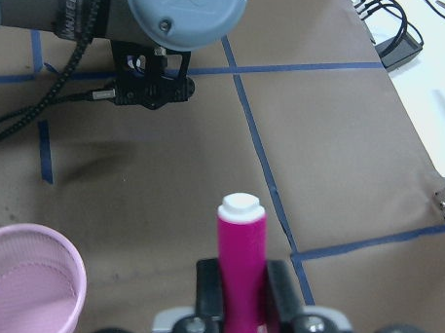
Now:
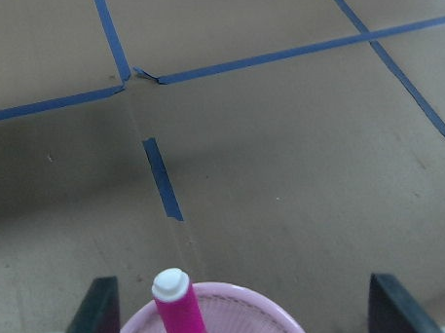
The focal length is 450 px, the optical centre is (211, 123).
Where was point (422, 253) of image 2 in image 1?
[209, 232]
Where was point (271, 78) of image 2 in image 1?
hidden
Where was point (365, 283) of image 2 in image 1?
[164, 245]
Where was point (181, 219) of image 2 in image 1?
[51, 183]
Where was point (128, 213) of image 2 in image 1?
[14, 172]
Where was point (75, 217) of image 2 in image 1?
out of view
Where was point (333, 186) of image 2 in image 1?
[166, 177]
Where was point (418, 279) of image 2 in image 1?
[200, 248]
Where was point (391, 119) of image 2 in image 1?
[226, 137]
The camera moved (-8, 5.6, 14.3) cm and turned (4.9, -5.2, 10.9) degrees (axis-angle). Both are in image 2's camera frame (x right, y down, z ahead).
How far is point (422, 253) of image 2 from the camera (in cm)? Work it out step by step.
In image 1: (209, 232)
Lens distortion: small
Corrected for the turn = (209, 232) rotated by (-4.9, 5.2, -10.9) degrees = (275, 269)
Shift in x = 275 − 422 = -147 px
Pixels from centre = 275 − 211 = 64 px
Depth = (focal length × move right − pixels from centre × move ahead) ÷ shift = (450 × (-8) − 64 × 14.3) ÷ (-147) = (-3600 − 915.2) ÷ (-147) = -4515.2 ÷ (-147) = 30.7 cm
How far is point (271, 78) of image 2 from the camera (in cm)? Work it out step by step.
In image 1: hidden, so can't triangulate
Estimated depth ≈ 40.0 cm
